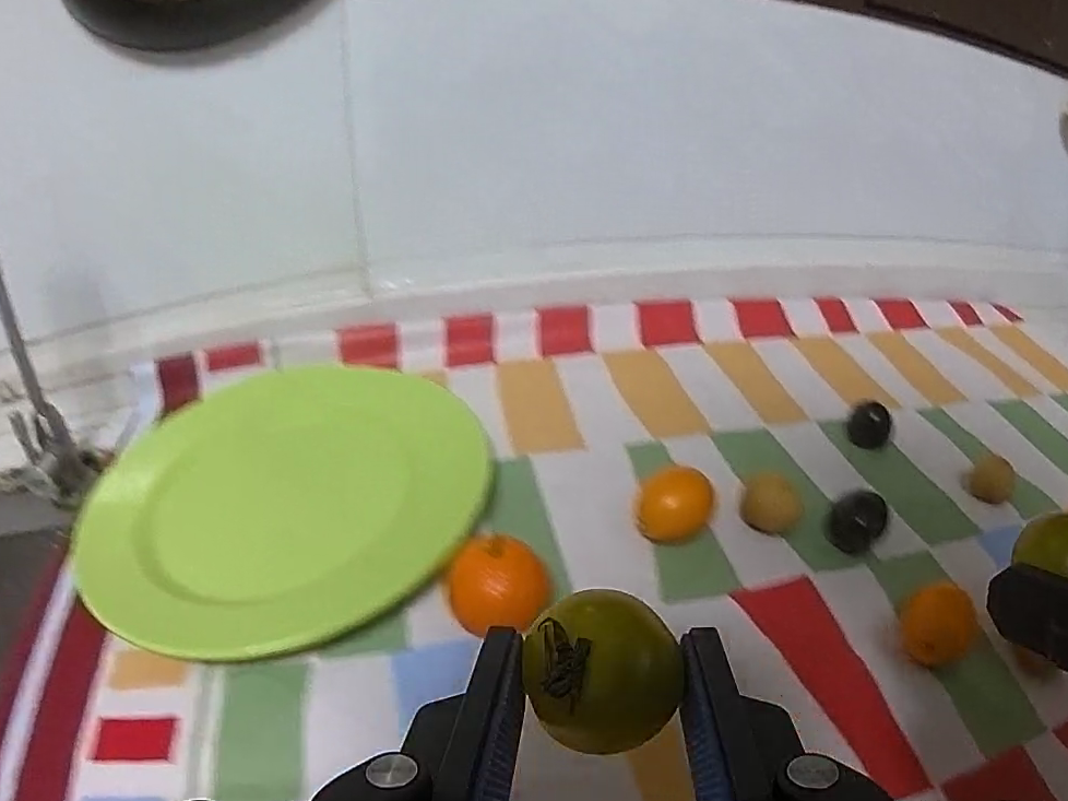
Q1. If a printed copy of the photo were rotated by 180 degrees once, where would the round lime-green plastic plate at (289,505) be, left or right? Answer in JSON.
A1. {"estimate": "right"}

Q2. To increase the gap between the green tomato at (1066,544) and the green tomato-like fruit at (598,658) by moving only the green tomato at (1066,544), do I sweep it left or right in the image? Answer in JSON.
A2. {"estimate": "right"}

